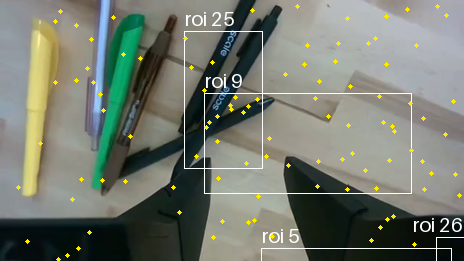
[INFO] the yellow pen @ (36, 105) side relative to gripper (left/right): Left
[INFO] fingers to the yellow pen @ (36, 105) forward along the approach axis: 69 millimetres
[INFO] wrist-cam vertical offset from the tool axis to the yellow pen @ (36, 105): 13 millimetres up
